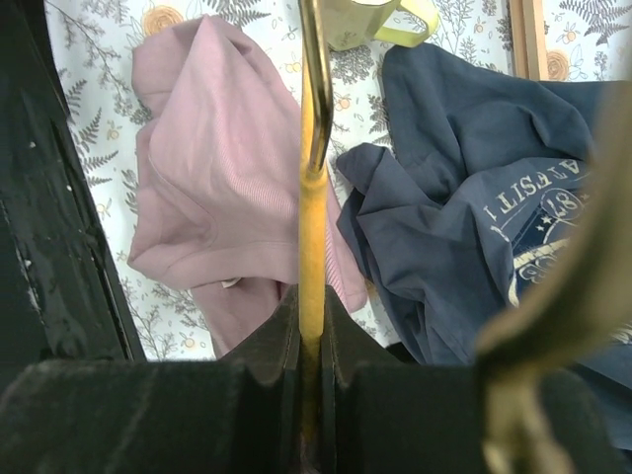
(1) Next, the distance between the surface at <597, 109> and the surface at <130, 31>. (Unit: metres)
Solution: 0.451 m
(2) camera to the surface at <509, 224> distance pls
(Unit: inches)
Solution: 13.1 in
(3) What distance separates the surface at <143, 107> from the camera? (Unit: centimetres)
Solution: 37.7 cm
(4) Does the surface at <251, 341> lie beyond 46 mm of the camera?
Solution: yes
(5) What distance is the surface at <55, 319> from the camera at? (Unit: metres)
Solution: 0.378 m
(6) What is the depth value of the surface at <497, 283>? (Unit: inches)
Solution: 11.4 in
